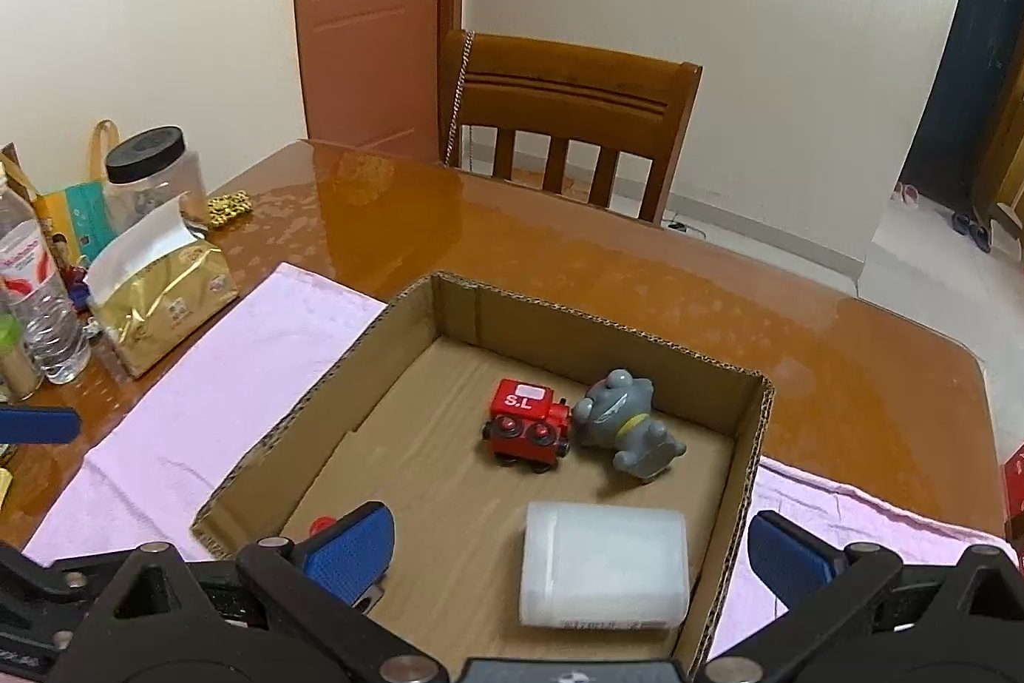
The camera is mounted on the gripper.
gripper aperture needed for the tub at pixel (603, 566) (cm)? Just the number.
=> 8.3
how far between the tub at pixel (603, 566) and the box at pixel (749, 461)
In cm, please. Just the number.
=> 10.4
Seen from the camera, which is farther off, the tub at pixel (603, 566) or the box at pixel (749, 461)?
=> box
